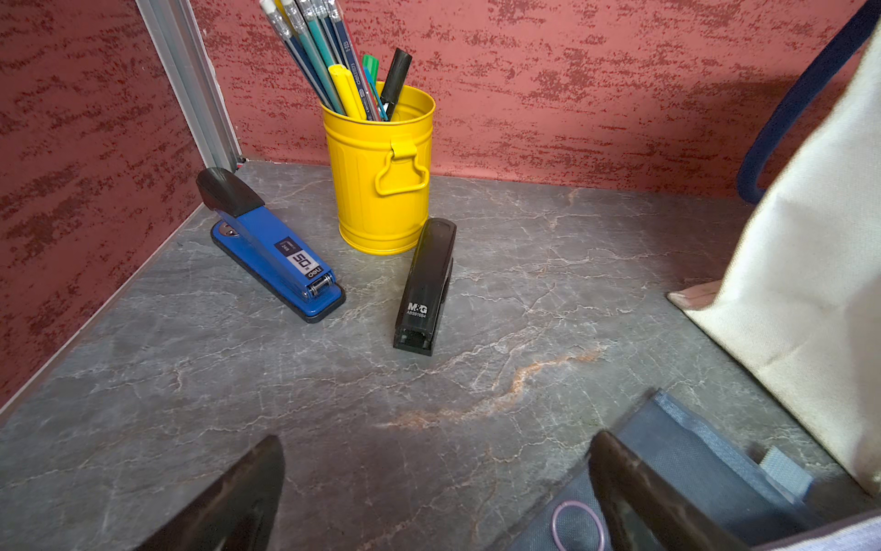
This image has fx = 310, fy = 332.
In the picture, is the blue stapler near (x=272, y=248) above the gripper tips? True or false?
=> True.
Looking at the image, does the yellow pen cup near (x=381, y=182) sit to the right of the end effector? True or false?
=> False.
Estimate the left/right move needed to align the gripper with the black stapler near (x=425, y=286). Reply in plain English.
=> The sideways correction needed to align the end effector with the black stapler near (x=425, y=286) is 0.9 cm to the left.
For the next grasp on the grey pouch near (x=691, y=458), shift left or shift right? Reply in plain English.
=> Aligning the TCP with the grey pouch near (x=691, y=458) requires a shift to the right.
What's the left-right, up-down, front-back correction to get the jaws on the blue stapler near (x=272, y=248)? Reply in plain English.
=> In the end effector's own frame, reaching the blue stapler near (x=272, y=248) takes a move of 12.0 cm to the left, 0.1 cm up and 14.7 cm forward.
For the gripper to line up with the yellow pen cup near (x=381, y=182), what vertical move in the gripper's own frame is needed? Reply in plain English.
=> To bring the jaws onto the yellow pen cup near (x=381, y=182) vertically in the wrist view, the gripper should travel 3.8 cm up.
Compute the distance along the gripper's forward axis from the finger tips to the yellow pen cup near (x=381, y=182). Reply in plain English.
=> Measured along the approach axis, the fingertips are short of the yellow pen cup near (x=381, y=182) by 18.7 cm.
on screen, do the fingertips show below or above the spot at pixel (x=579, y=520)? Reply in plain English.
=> In the picture, the fingertips are above the spot at pixel (x=579, y=520).
